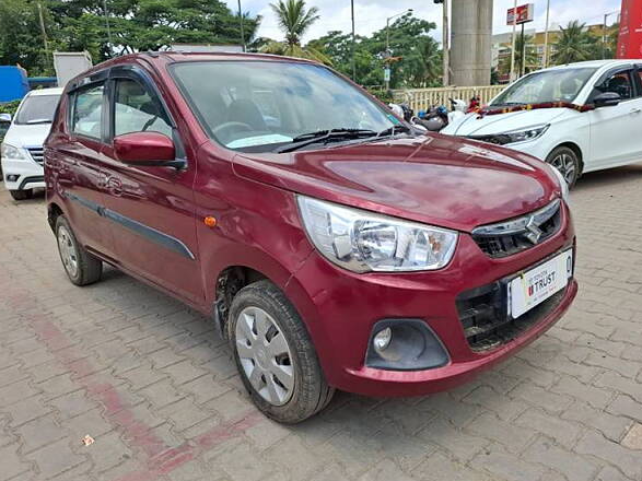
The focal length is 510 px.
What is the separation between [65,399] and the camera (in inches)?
109

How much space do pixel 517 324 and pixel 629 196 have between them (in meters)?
5.24

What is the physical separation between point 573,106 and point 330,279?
5.72 m

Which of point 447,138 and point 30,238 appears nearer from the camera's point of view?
point 447,138

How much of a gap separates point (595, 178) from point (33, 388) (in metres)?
7.64

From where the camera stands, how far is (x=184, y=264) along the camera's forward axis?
2771mm

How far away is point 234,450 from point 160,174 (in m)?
1.43

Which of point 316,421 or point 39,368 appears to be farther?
point 39,368

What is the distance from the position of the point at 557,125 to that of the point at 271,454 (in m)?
5.53

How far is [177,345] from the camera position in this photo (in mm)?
3281

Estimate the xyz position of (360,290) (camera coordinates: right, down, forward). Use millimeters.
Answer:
(144, 181, 1866)

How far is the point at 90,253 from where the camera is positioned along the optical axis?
404 cm

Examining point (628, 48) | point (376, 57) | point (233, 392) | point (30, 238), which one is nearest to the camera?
point (233, 392)

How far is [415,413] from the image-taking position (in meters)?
2.43

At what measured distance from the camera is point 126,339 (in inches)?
135

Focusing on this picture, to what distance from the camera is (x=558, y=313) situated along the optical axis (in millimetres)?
2407

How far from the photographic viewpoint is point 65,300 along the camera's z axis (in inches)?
165

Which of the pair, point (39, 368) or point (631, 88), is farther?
point (631, 88)

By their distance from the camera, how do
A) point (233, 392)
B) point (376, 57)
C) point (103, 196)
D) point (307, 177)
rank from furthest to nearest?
1. point (376, 57)
2. point (103, 196)
3. point (233, 392)
4. point (307, 177)

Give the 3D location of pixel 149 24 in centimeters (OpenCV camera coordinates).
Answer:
(-1331, -1676, 3998)

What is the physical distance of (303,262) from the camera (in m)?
1.98

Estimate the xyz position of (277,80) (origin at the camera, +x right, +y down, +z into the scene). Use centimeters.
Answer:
(-27, -98, 313)

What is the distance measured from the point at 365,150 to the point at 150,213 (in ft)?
4.19
